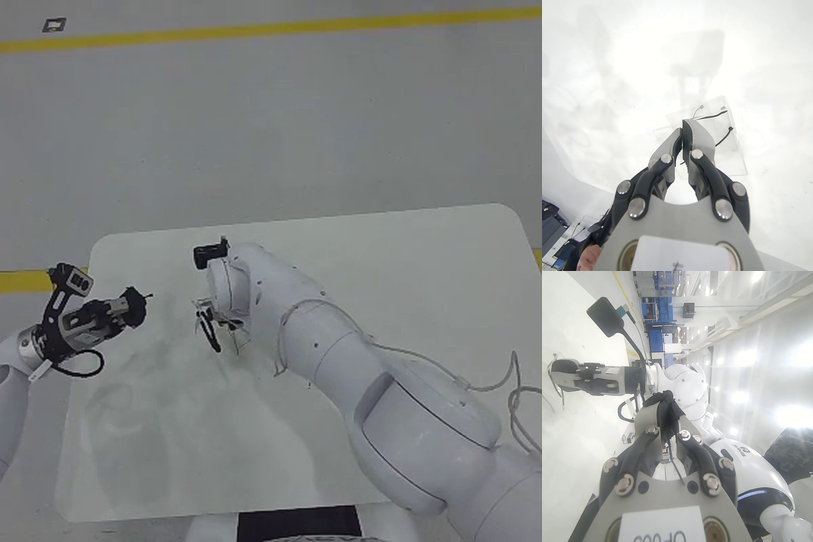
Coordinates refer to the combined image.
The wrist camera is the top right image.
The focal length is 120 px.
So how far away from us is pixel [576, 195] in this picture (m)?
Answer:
Along the camera's viewing axis, pixel [576, 195] is 2.543 m out.
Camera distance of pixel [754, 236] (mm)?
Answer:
Looking through the camera, pixel [754, 236] is about 298 mm away.
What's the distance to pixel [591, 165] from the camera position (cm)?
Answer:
Looking through the camera, pixel [591, 165] is about 31.6 cm away.
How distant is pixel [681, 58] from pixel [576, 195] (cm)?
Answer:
Pixel [576, 195] and pixel [681, 58] sit about 345.0 cm from each other.
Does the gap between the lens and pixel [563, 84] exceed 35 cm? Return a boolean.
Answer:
false
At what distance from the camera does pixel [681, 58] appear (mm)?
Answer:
From the lens, pixel [681, 58] is about 125 mm away.
